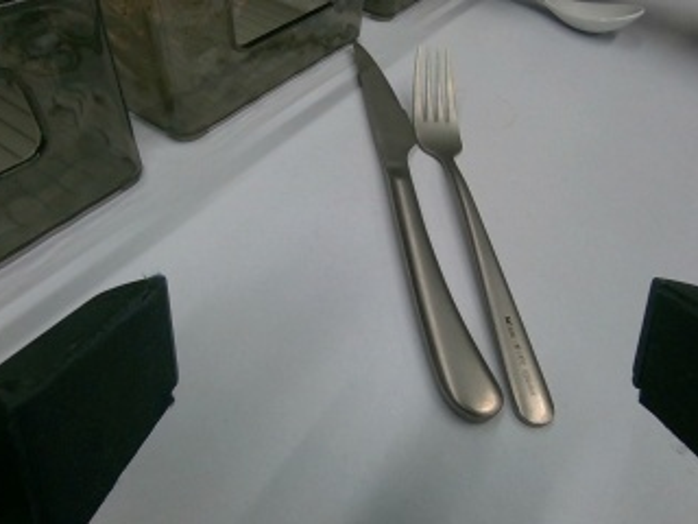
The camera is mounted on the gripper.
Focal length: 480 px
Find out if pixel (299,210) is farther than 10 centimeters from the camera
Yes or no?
yes
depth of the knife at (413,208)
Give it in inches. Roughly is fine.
approximately 8 inches
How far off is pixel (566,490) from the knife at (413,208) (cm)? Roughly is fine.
approximately 12 centimeters
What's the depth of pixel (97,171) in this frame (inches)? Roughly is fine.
approximately 7 inches
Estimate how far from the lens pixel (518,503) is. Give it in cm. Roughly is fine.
approximately 13 centimeters
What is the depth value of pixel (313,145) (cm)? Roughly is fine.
approximately 23 centimeters
